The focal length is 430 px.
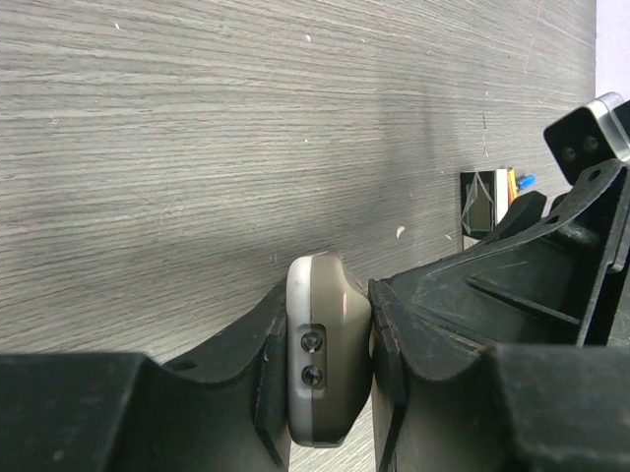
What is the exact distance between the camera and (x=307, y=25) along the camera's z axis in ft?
0.720

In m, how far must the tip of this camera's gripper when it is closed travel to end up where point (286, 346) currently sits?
0.048

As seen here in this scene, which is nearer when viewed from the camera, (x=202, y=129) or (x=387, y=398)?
(x=387, y=398)

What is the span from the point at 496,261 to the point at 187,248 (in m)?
0.133

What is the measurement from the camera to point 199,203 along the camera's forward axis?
183 millimetres

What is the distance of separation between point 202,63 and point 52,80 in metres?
0.057

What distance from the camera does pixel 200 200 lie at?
0.183 m

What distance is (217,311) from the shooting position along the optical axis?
19.1 centimetres

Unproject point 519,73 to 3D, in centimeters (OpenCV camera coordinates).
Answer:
(20.3, -16.2, 40.8)

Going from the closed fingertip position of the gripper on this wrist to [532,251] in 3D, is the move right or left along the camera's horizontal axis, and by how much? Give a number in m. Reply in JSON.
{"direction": "right", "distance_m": 0.091}

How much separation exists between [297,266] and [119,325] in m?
0.093

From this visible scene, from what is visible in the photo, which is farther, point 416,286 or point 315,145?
point 315,145

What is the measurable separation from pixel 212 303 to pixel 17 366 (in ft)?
0.513

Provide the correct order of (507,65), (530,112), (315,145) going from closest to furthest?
1. (315,145)
2. (507,65)
3. (530,112)

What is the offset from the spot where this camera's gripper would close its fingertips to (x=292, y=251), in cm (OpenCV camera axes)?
(-1.7, -1.1, 7.0)

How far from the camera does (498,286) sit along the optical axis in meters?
0.179

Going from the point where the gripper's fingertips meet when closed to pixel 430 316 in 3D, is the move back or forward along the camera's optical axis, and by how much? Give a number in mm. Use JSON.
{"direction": "forward", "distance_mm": 27}

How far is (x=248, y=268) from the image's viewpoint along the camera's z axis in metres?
0.201

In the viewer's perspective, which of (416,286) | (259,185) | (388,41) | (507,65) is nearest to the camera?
(416,286)

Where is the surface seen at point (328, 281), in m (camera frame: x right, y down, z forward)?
(0.003, 0.011, 0.102)

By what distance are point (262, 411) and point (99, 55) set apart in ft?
0.462

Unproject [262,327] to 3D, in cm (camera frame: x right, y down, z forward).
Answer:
(-1.2, 2.1, 9.9)

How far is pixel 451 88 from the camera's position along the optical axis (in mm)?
320

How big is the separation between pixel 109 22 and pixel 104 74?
1.9cm

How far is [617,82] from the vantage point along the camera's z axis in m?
0.599

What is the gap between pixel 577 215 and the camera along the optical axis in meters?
0.180

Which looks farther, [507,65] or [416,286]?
[507,65]
